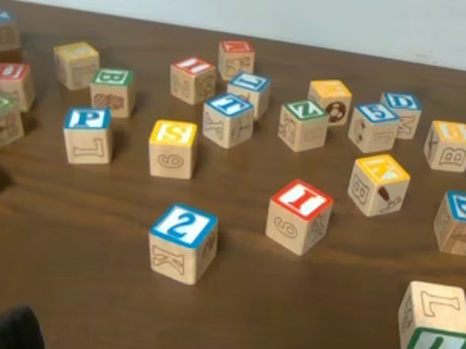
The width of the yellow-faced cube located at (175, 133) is 3.4 cm.
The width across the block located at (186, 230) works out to 3.9 cm.
